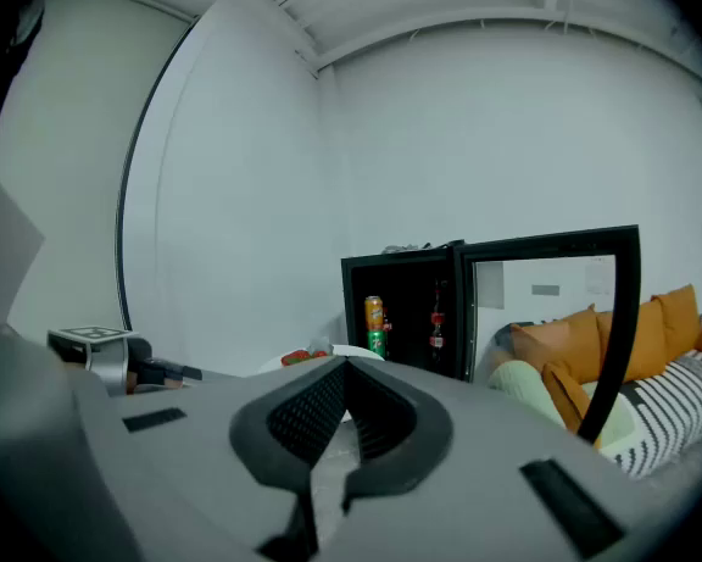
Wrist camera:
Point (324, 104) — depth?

Looks like 1072 mm.

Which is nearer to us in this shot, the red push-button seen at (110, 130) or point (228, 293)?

I don't see a red push-button.

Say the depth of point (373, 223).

Approximately 1018 mm.

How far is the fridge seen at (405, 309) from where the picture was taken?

Its depth is about 747 mm.

